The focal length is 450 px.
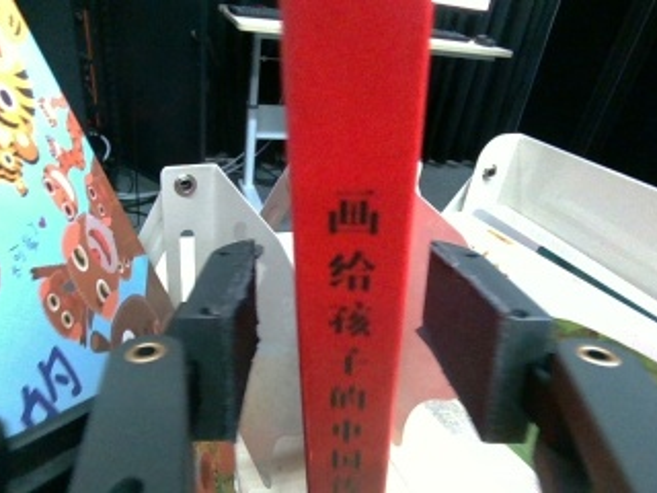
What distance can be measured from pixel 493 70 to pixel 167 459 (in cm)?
275.6

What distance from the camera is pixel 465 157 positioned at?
273.8 cm

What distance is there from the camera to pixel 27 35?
0.448 feet

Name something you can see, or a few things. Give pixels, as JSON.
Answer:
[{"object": "red book", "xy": [360, 206]}]

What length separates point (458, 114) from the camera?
8.405ft

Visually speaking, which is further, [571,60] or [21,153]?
[571,60]

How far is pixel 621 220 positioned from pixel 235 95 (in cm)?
198.6

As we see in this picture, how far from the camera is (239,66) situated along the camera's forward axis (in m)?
1.922

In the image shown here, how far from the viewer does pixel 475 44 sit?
5.842ft

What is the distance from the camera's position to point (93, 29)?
1526mm

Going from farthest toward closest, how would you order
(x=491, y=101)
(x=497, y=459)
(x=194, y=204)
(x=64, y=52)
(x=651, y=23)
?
(x=491, y=101) → (x=651, y=23) → (x=64, y=52) → (x=497, y=459) → (x=194, y=204)

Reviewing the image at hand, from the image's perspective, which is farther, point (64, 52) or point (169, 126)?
point (169, 126)

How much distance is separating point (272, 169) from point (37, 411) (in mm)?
2253

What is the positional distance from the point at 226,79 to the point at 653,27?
5.037ft

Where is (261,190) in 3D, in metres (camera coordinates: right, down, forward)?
(-0.318, -0.267, 2.094)

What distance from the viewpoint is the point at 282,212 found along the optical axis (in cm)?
21.0

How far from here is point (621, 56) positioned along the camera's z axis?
57.45 inches

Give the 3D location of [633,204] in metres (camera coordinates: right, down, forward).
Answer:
(0.128, -0.018, 0.193)
